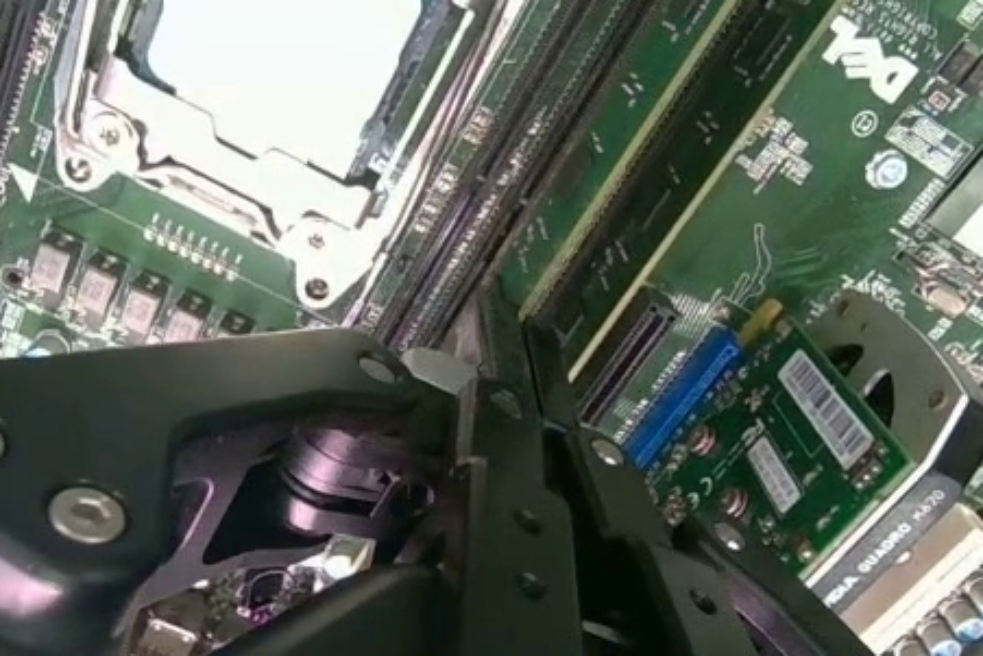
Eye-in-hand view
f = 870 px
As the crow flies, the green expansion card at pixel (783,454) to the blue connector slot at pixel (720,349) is 1.5 inches.
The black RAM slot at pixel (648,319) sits 7.4 inches from the camera.
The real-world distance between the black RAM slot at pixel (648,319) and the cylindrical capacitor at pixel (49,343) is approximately 5.4 inches.
